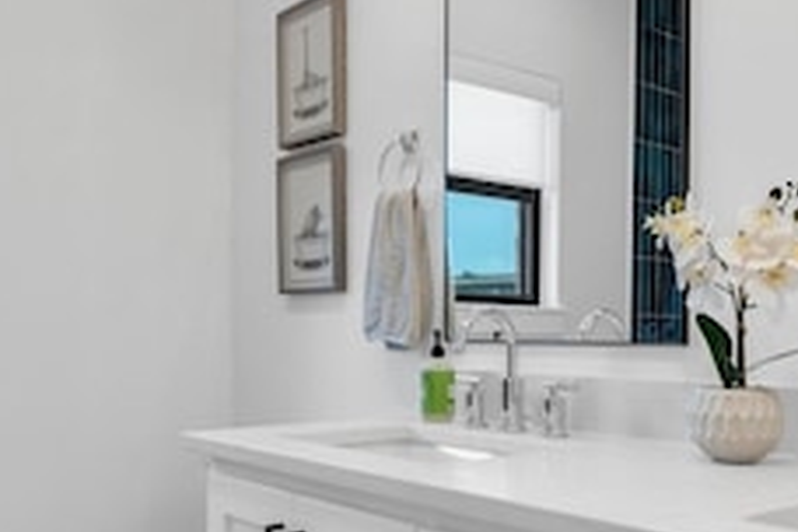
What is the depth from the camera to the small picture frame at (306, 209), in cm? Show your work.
Edge pixels: (312, 145), (311, 295)
Physical size across the view ≈ 37.5 cm
Apparent size = √((312 - 311)² + (295 - 145)²) = 150 px
Focal length ≈ 990 px
Depth = focal length × physical size / apparent size = 990 × 37.5 / 150 = 247.5 cm
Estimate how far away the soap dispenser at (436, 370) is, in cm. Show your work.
Edge pixels: (437, 329), (437, 422)
Physical size across the view ≈ 18.9 cm
Apparent size = 422 - 329 = 93 px
Depth = focal length × physical size / apparent size = 990 × 18.9 / 93 = 201.2 cm
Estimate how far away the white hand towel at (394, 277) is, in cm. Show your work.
Edge pixels: (405, 184), (400, 350)
Physical size across the view ≈ 35.7 cm
Apparent size = √((405 - 400)² + (350 - 184)²) = 166 px
Depth = focal length × physical size / apparent size = 990 × 35.7 / 166 = 212.9 cm
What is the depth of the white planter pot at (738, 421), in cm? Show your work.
Edge pixels: (694, 425), (783, 425)
Physical size across the view ≈ 12.3 cm
Apparent size = 783 - 694 = 89 px
Depth = focal length × physical size / apparent size = 990 × 12.3 / 89 = 136.8 cm
